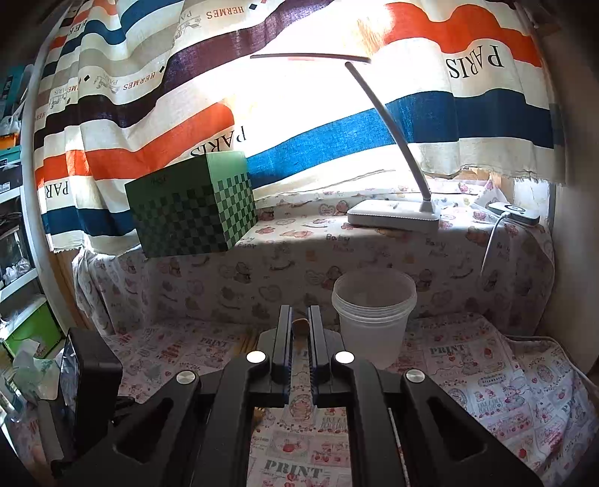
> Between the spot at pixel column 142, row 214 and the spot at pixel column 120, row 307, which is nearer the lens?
The spot at pixel column 142, row 214.
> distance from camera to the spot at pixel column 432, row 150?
22.5 centimeters.
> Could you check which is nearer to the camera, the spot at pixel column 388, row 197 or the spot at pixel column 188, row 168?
The spot at pixel column 188, row 168.
